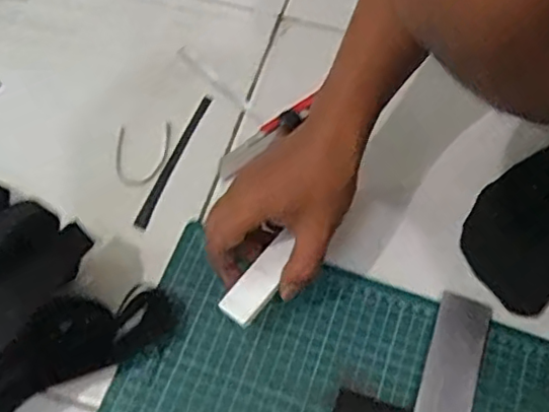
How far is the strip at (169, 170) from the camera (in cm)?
56.2
